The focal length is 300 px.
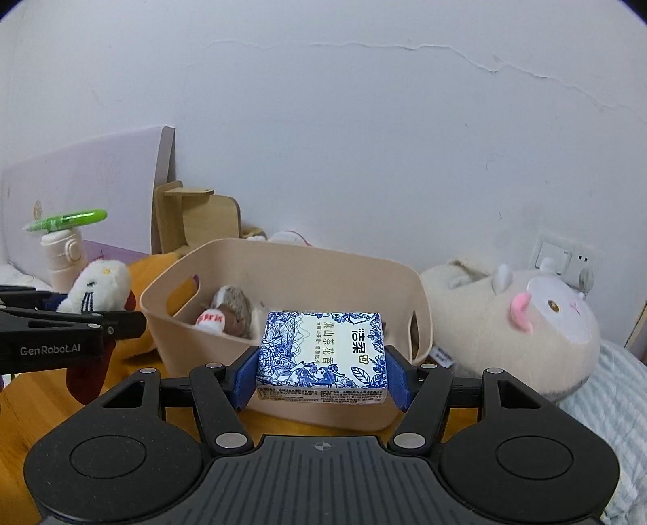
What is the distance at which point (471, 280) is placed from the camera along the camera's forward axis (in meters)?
0.449

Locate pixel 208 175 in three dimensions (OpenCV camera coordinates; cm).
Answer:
(-24.7, -23.3, 59.1)

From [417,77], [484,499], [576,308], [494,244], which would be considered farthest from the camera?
[494,244]

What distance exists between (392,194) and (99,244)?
75.0 cm

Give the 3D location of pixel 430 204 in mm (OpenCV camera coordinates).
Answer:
(188, -138, 493)

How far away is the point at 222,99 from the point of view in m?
0.505

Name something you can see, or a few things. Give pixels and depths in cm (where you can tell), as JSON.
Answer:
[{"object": "blue-and-white tissue pack", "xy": [322, 355], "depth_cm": 12.8}, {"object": "wooden stand", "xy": [194, 218], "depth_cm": 59.8}, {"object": "large cream plush", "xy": [518, 327], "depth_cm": 26.8}, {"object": "hedgehog toy", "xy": [229, 309], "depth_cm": 37.7}, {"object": "table", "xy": [37, 408]}]

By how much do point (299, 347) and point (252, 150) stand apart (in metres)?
0.517

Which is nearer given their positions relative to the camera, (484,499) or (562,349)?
(484,499)

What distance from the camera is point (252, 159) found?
1.800 feet

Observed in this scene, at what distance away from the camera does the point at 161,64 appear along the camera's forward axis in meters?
0.491

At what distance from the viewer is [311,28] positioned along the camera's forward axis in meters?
0.399

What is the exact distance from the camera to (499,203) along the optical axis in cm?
45.2

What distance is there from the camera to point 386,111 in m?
0.443

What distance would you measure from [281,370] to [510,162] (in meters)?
0.508

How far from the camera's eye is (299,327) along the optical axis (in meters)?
0.139

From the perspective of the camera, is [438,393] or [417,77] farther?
[417,77]

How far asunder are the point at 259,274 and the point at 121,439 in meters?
0.390
